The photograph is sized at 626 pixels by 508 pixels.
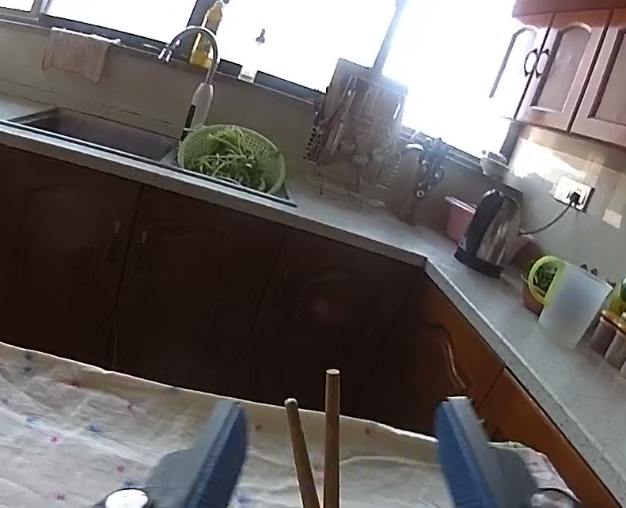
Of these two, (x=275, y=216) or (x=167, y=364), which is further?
(x=167, y=364)

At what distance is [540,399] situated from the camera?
69.0 cm

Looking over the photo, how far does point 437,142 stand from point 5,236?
1.305 metres

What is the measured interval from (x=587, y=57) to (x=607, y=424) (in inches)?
41.37

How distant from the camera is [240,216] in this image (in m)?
1.124

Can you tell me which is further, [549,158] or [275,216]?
[549,158]

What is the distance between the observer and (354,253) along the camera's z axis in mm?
1193

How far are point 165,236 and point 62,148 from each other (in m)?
0.328

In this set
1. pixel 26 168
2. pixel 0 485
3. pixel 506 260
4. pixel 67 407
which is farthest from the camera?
pixel 506 260

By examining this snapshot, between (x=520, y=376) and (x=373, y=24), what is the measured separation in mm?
1454

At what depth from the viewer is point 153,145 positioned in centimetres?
137.1

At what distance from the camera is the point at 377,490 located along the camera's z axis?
1.412 feet

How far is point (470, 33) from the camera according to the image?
1.764m

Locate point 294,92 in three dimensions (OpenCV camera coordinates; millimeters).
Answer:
(-71, -573, 1665)

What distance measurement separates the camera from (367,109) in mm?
1463

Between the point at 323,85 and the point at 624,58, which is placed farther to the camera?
the point at 323,85

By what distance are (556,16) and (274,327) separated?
1.342 metres

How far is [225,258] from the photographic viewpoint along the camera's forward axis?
3.791 ft

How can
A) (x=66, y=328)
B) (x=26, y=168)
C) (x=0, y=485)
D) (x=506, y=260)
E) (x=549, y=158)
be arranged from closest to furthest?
(x=0, y=485) → (x=26, y=168) → (x=66, y=328) → (x=506, y=260) → (x=549, y=158)

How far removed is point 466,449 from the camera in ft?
0.311

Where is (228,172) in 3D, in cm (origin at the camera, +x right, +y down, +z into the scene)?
(-23.1, -22.4, 130.9)

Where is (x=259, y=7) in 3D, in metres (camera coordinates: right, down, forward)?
(-0.205, -0.909, 1.633)

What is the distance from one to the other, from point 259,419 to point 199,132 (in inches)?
43.02
